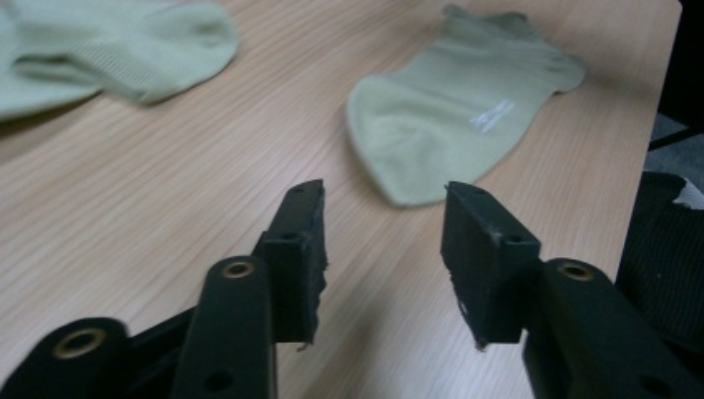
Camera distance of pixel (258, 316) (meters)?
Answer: 0.059 meters
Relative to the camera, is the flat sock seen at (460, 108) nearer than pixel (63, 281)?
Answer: Nope
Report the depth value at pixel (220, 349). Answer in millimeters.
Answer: 52 millimeters
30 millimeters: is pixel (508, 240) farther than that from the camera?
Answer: Yep
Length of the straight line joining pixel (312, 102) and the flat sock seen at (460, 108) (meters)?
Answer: 0.081 meters
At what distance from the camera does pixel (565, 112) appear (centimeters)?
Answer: 21.2 centimeters
